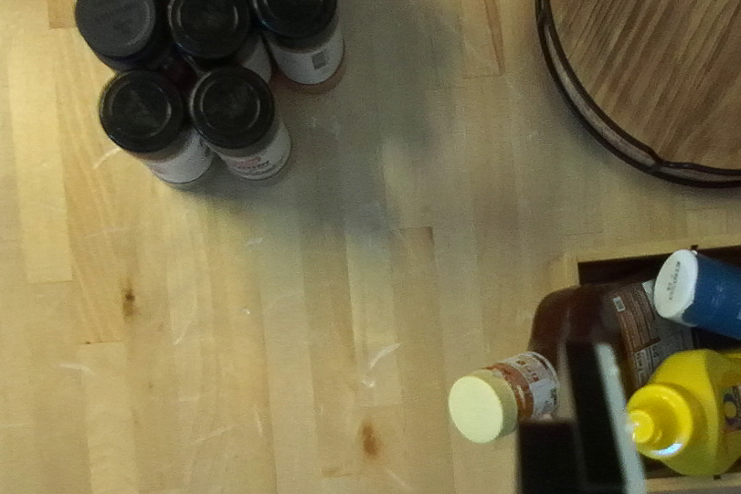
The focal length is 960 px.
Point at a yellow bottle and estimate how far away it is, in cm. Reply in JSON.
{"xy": [707, 417], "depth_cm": 52.3}
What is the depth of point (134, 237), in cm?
60.3
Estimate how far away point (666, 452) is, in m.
0.503
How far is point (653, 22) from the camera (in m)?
0.613
